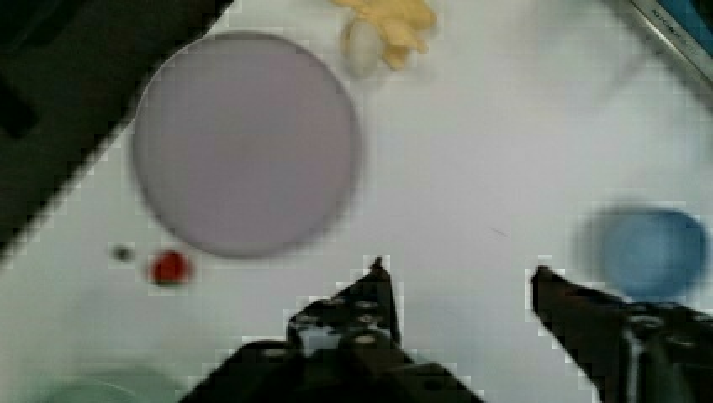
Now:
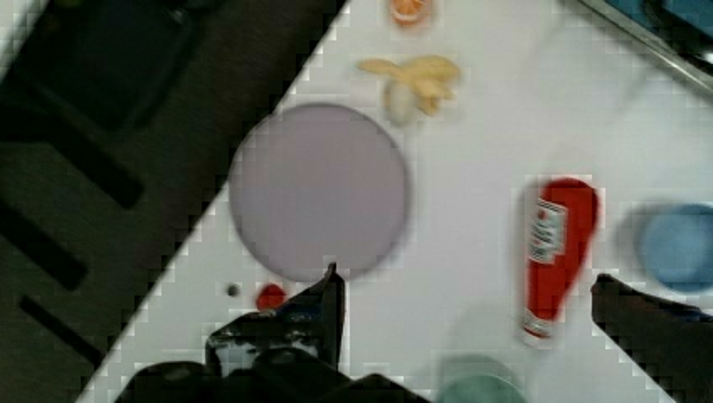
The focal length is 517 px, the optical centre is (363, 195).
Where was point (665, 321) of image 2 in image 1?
on the gripper
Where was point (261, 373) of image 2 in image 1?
on the gripper
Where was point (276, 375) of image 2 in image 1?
on the gripper
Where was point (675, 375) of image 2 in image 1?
on the gripper
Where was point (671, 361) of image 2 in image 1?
on the gripper
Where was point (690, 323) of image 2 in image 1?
on the gripper
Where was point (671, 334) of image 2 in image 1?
on the gripper
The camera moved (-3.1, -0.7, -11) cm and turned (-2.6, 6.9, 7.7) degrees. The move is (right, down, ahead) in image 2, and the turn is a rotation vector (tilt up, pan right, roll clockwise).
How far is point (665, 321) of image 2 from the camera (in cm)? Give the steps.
Match in image 1: it moves with the camera, so can't triangulate
Depth by eye ≈ 13.4 cm
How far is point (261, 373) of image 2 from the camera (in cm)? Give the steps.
Match in image 1: it moves with the camera, so can't triangulate
Depth by eye ≈ 9.7 cm
